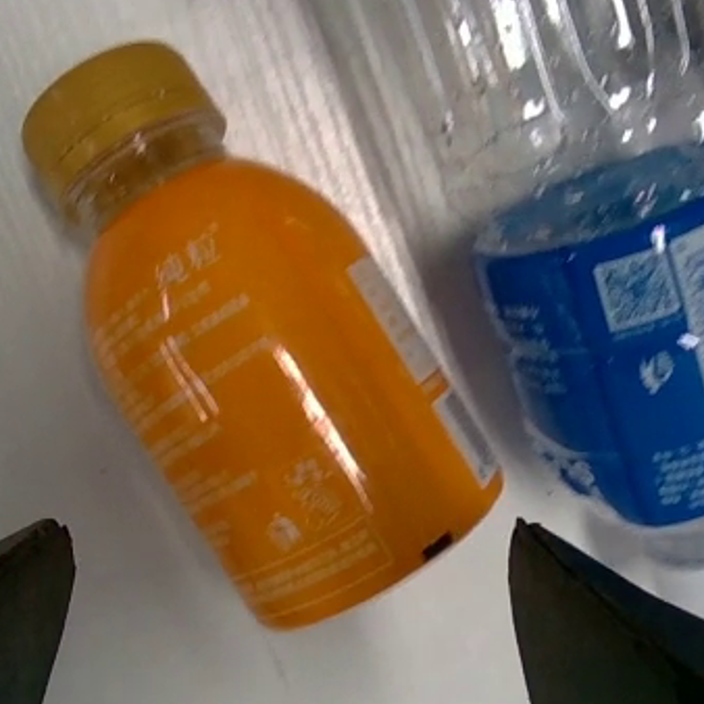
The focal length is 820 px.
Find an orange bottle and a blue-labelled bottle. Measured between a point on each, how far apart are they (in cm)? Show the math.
Orange bottle: pixel (269, 367), depth ≈ 14.8 cm
Blue-labelled bottle: pixel (561, 69), depth ≈ 16.3 cm
Offset in the image plane ≈ 8.5 cm
Depth offset = 16.3 − 14.8 = 1.5 cm
Total distance = √(offset in the image plane² + depth offset²) = √(8.5² + 1.5²) = 8.6 cm
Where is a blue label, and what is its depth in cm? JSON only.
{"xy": [648, 332], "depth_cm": 16.1}
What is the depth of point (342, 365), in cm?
15.1
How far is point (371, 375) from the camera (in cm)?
15.2
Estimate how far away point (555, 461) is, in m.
0.197
